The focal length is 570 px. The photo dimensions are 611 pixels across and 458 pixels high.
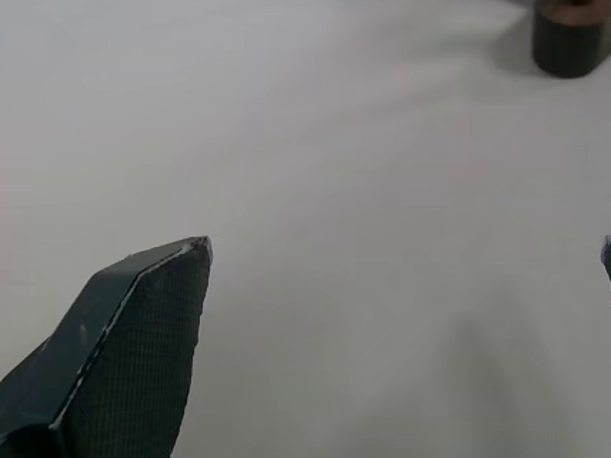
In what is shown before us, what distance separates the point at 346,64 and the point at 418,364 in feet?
0.399

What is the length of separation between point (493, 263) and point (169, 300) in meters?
0.087

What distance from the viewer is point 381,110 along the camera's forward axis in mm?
187

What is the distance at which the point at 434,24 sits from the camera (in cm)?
21.0

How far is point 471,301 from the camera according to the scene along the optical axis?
0.136 m

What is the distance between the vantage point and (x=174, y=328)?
0.087 meters

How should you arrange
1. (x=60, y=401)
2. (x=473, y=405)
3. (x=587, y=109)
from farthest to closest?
(x=587, y=109), (x=473, y=405), (x=60, y=401)

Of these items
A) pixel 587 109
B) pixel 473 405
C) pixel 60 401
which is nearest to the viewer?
pixel 60 401

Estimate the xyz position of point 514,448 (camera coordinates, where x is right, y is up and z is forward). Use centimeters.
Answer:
(4.2, -4.4, 11.0)

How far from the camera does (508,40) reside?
19.3cm

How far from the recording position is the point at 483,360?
12.5cm

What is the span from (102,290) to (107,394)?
1.5 centimetres

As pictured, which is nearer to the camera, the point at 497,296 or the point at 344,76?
the point at 497,296

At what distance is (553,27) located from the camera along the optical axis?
16.7 cm

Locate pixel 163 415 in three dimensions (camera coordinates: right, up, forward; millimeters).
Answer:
(-20, -26, 81)

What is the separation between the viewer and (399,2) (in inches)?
8.85

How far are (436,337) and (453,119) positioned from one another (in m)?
0.077

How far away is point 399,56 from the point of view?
202 mm

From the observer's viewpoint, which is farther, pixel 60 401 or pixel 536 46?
pixel 536 46

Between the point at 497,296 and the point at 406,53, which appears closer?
the point at 497,296

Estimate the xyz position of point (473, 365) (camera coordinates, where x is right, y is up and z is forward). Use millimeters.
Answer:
(38, -31, 125)

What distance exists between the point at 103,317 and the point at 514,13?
0.190m
